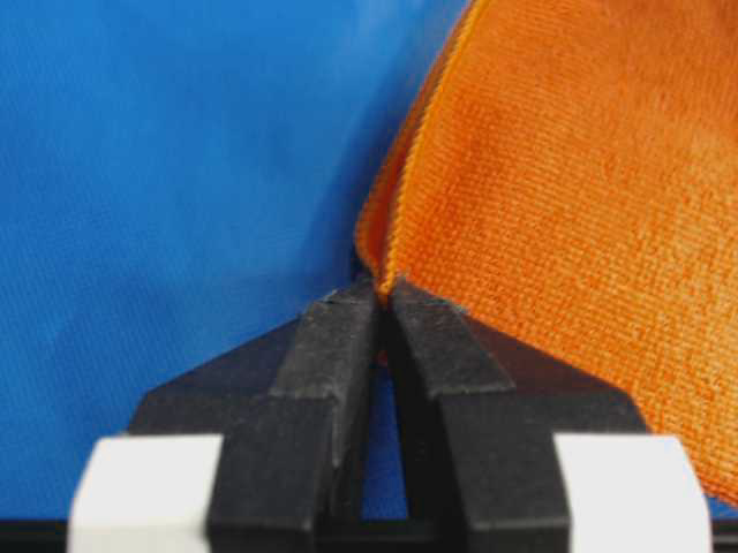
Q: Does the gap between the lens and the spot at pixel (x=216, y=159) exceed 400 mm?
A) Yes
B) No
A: B) No
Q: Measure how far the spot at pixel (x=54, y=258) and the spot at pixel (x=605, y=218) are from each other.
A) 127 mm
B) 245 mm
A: A) 127 mm
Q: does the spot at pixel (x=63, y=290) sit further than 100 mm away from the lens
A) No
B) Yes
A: B) Yes
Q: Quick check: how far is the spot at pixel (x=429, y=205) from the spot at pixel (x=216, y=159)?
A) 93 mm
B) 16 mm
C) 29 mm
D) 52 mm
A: D) 52 mm
